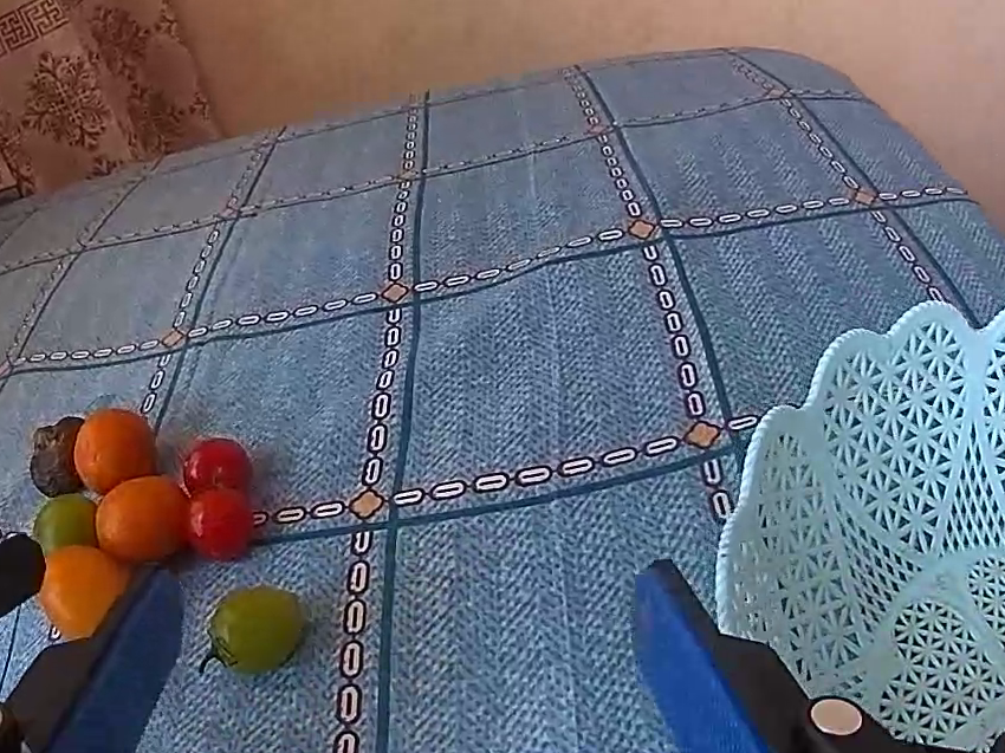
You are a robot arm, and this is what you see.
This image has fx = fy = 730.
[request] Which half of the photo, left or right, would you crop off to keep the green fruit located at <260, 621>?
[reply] right
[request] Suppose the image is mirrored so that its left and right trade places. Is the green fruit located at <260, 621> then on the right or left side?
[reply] right
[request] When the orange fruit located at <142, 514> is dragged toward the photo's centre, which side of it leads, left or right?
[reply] right
